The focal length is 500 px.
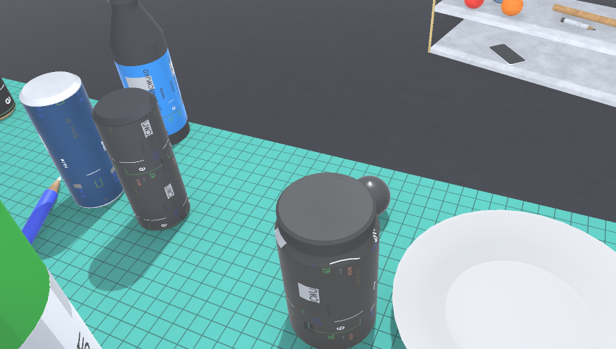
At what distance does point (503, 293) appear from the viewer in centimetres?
40.6

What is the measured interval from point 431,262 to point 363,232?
14.2 centimetres

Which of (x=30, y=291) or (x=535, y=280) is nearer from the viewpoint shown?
(x=30, y=291)

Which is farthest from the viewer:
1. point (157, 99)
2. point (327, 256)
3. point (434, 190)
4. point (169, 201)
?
point (157, 99)

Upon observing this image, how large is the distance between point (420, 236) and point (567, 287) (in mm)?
122

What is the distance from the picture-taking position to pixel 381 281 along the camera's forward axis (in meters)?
0.427

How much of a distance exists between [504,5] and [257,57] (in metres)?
0.998

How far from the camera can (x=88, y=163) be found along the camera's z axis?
18.82 inches

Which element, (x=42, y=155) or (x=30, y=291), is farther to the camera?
(x=42, y=155)

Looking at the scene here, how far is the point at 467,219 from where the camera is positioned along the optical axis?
0.444 meters

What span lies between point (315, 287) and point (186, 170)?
0.277m

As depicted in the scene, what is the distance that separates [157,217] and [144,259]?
0.130ft

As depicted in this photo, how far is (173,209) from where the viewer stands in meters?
0.474

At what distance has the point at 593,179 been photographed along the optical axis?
4.872 feet

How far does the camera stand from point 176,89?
1.838 ft

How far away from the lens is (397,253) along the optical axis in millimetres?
448

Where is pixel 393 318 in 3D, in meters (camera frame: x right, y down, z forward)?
(0.068, 0.115, 0.400)

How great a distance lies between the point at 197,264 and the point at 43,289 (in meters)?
0.213

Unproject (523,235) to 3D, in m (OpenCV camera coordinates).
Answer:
(0.187, 0.053, 0.436)

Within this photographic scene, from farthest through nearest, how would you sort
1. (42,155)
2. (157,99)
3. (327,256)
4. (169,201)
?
(42,155) > (157,99) > (169,201) > (327,256)

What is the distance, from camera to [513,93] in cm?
183.7

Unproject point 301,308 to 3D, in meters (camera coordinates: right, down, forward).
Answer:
(-0.004, 0.094, 0.351)

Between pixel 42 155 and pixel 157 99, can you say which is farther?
pixel 42 155
